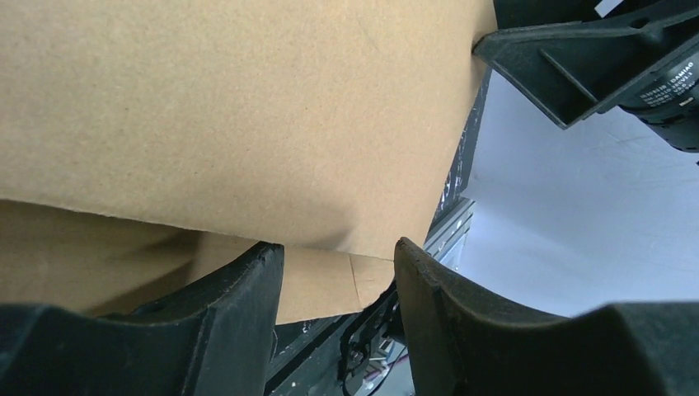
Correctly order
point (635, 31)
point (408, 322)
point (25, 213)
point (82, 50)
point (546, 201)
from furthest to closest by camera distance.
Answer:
1. point (546, 201)
2. point (635, 31)
3. point (408, 322)
4. point (25, 213)
5. point (82, 50)

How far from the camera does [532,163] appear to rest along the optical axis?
0.540 meters

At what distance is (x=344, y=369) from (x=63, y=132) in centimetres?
35.2

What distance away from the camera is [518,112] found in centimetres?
52.3

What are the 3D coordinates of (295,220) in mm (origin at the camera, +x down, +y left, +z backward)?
(7, 17, -126)

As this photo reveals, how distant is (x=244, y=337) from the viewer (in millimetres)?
89

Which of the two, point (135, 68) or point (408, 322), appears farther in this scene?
point (408, 322)

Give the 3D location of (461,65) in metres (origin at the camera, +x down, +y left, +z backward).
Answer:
(-0.083, -0.072, -0.217)

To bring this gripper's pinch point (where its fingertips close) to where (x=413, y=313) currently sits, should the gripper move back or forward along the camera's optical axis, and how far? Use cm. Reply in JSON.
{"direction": "back", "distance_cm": 4.2}

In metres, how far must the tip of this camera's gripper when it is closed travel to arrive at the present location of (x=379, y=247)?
0.043

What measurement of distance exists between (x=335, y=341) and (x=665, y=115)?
0.318m

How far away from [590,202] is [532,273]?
0.516ft

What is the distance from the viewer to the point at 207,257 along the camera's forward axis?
0.124 m

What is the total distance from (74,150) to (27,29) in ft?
0.067

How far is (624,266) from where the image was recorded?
0.519 metres

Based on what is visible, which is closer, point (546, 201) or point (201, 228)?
point (201, 228)

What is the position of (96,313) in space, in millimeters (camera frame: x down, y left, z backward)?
(31, 68, -97)

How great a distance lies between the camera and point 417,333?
10.1cm

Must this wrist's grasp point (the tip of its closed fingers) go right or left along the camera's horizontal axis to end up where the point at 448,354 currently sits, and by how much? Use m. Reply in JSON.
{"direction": "right", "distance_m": 0.024}

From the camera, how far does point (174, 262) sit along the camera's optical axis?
11.5cm

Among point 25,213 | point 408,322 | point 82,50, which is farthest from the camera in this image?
point 408,322

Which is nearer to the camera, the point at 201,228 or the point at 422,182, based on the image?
the point at 201,228

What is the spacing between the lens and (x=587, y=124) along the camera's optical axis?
0.481 metres

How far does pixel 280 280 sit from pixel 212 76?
83 millimetres

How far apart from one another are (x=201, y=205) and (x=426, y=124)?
0.135 m

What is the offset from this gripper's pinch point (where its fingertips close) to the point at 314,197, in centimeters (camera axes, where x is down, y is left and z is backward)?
(-1.9, 0.8, 1.9)

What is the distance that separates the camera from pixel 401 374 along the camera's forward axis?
562 mm
